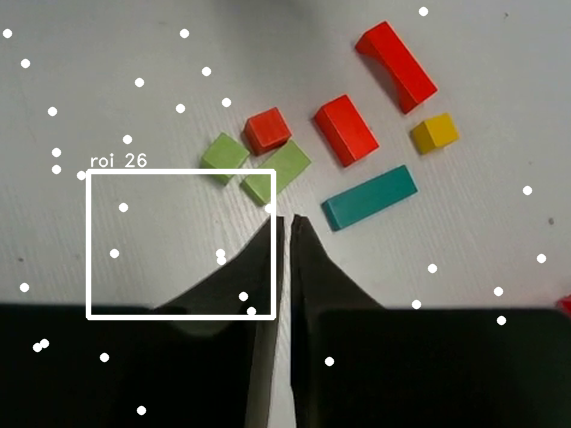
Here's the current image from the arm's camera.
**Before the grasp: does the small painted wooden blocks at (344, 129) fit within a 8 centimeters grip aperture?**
Yes.

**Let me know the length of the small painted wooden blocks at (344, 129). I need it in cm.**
5.1 centimeters.

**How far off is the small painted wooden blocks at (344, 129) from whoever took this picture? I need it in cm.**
36.4 centimeters.

